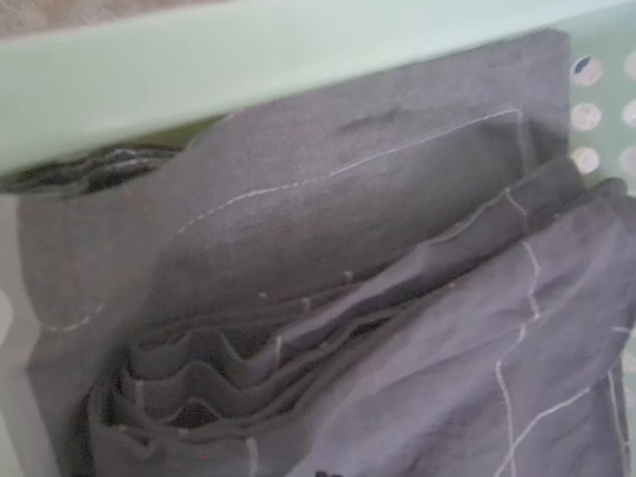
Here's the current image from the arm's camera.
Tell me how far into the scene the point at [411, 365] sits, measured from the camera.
11.9cm
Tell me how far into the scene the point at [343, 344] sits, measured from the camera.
11.2cm
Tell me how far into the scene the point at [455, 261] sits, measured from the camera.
13.1cm
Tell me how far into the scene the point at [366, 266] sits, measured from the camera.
12.3cm
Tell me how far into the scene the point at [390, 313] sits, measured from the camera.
11.9cm
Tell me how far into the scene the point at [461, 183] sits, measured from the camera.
13.7cm
